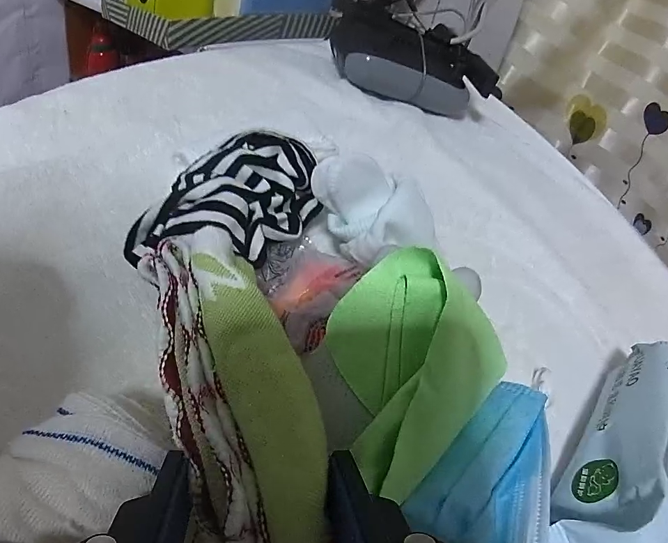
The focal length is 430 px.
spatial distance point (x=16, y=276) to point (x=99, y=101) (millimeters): 182
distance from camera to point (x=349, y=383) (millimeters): 129
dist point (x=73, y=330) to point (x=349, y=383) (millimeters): 115
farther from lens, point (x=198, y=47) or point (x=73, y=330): point (x=198, y=47)
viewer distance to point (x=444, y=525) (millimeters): 116
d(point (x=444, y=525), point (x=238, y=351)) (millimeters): 85
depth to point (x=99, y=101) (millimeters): 279
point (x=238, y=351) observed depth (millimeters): 109
